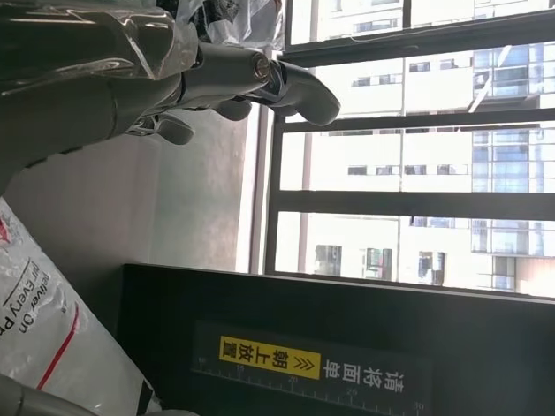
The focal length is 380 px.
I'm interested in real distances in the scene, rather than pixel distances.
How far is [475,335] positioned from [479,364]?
0.060ft

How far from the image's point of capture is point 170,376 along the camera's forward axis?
32.8cm

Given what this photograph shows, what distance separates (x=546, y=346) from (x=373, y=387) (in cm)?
11.0

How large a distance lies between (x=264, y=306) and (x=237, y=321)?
0.027 meters

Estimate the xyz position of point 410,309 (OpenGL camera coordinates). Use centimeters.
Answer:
(9.1, -7.0, -27.5)

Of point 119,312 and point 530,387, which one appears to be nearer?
point 530,387

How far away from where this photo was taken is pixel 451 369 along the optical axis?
264 millimetres

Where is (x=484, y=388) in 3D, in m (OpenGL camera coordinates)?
(0.132, -0.116, -0.258)

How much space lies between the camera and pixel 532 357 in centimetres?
25.4

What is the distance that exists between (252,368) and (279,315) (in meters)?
0.049

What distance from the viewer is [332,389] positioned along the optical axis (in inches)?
11.21

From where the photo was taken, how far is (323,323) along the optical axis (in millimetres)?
291

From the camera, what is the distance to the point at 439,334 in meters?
0.268

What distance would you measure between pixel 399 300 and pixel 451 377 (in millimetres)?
57

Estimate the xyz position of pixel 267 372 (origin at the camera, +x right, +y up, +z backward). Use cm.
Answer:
(-0.9, -13.0, -30.2)

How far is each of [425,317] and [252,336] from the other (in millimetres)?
130

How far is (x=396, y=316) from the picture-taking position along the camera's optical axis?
0.277 m

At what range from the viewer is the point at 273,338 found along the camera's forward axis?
0.992 ft

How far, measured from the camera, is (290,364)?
297mm
